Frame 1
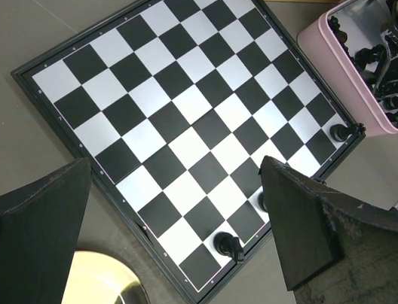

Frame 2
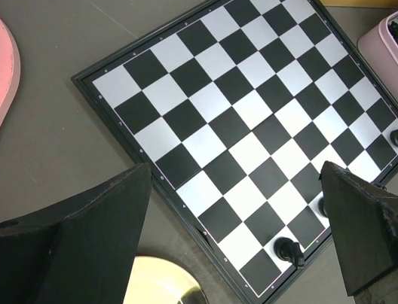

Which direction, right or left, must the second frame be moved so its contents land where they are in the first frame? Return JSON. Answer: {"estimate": "left"}
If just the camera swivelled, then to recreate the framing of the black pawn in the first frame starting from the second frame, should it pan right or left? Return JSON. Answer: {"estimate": "right"}
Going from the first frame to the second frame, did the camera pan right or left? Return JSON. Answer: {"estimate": "left"}
